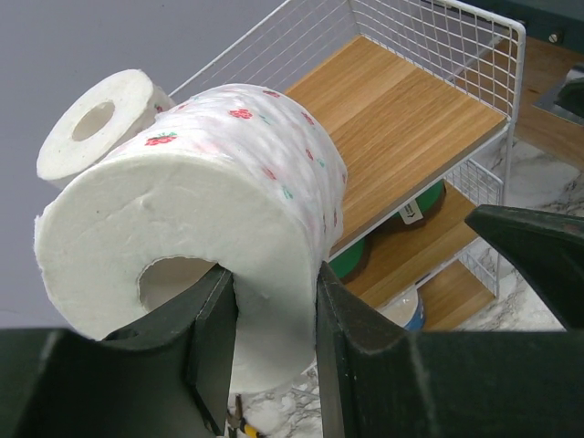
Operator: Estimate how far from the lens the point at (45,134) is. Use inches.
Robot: 20.3 in
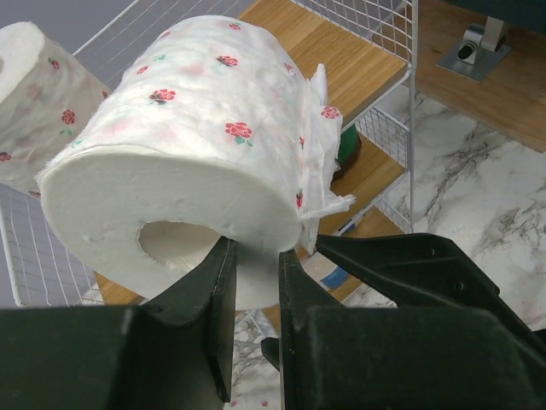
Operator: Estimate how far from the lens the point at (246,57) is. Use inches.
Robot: 5.9 in
